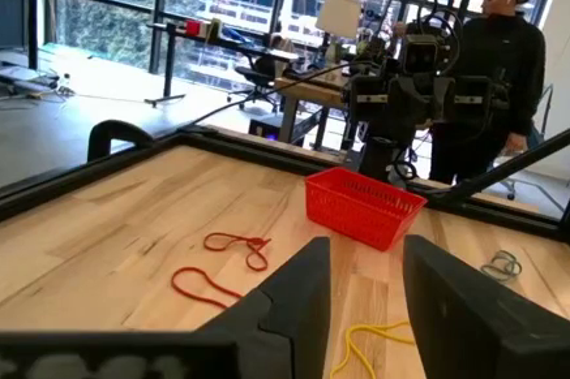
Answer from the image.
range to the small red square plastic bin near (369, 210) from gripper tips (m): 0.439
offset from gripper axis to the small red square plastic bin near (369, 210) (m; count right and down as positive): [0.036, 0.166]
